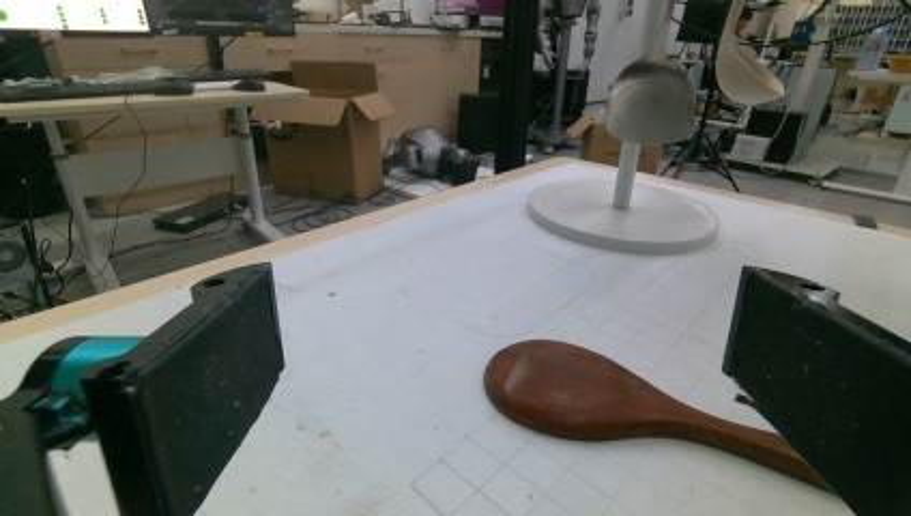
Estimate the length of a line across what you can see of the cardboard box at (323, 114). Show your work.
Actual size ≈ 67.6 cm
Edge pixels: (320, 196), (325, 62)
Size in pixels = √((325 − 320)² + (196 − 62)²) = 134 px
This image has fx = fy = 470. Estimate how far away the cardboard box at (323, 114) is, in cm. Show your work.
Depth = focal length × actual size / size in pixels = 470 × 67.6 / 134 = 237.1 cm
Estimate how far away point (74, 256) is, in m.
1.692
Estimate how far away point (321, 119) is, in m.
2.120
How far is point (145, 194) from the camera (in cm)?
221.2
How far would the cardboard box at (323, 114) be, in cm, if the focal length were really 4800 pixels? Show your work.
Depth = focal length × actual size / size in pixels = 4800 × 67.6 / 134 = 2421.5 cm
